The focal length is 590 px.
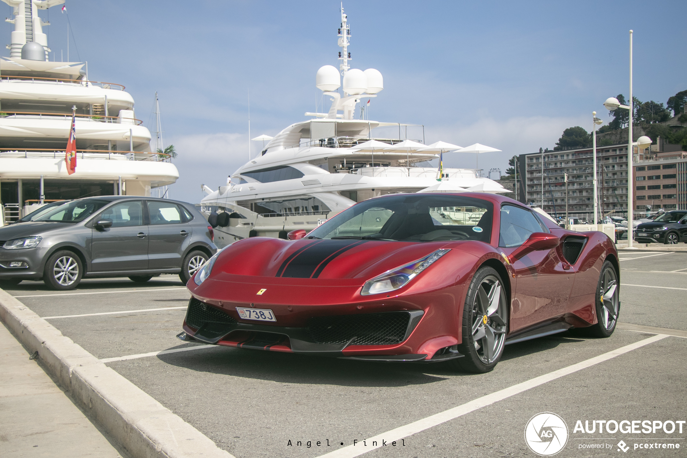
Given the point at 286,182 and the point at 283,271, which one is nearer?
the point at 283,271

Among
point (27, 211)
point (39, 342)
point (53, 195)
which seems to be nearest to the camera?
point (39, 342)

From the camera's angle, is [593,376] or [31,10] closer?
[593,376]

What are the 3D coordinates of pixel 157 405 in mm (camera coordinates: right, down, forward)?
(-867, 823, 2734)

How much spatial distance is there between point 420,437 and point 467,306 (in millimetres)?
1228

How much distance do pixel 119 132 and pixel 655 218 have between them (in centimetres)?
2813

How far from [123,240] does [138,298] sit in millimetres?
1768

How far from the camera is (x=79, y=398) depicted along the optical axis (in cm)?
326

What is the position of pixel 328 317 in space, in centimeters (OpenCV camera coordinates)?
(-9, 51, 342)

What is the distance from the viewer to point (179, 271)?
31.8 feet

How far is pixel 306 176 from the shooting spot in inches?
1151

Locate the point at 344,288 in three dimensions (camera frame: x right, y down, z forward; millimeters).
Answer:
(9, 343, 3414)

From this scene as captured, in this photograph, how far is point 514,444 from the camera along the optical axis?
8.19ft

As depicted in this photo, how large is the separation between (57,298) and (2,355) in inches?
135

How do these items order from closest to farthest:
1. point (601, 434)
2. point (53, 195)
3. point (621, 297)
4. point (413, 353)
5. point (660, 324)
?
point (601, 434)
point (413, 353)
point (660, 324)
point (621, 297)
point (53, 195)

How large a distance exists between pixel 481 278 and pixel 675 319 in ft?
12.1

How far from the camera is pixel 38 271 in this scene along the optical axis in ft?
27.5

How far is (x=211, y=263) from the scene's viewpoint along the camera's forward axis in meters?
4.27

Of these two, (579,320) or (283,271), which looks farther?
(579,320)

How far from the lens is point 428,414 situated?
2893mm

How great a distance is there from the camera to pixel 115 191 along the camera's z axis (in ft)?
103

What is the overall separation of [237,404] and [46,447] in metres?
0.88

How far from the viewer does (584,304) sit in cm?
506
